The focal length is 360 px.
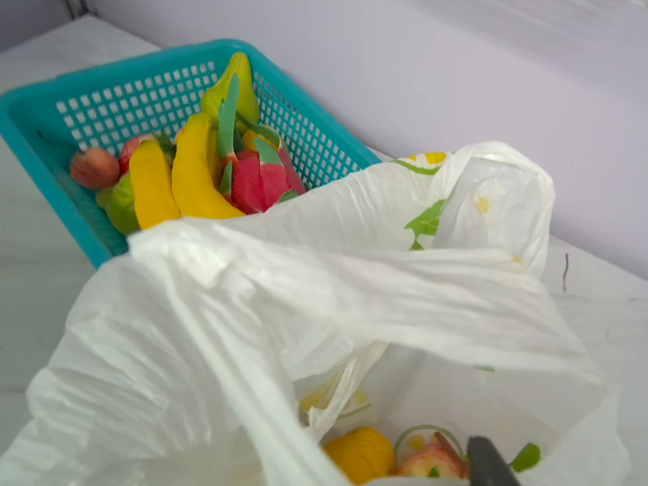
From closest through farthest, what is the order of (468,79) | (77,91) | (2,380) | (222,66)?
(2,380) → (77,91) → (468,79) → (222,66)

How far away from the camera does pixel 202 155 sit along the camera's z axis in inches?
14.46

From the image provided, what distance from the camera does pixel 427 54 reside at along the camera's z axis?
453 mm

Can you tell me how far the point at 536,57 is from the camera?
388mm

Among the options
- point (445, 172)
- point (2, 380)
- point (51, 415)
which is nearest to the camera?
point (51, 415)

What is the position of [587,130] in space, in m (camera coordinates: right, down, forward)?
(0.329, -0.133, 0.405)

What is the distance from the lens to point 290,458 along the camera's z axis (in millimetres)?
78

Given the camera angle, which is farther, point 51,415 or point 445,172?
point 445,172

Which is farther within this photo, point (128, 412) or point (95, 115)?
point (95, 115)

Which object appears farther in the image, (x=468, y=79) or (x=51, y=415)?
(x=468, y=79)

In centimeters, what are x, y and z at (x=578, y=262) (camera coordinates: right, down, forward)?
(37.7, 2.7, 47.8)

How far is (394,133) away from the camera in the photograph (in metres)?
0.553

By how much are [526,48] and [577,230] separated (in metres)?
0.270

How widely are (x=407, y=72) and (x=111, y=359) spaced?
18.39 inches

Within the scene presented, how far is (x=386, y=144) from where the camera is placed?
0.572 m

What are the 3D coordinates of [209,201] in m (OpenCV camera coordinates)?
(-0.093, -0.033, 0.334)

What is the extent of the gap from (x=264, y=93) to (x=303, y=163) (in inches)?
3.74

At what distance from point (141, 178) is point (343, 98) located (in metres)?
0.311

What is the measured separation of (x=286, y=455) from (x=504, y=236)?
0.558ft

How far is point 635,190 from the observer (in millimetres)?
418

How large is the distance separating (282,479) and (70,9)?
2.704 ft

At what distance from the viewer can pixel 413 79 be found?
18.99 inches

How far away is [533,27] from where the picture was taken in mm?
372
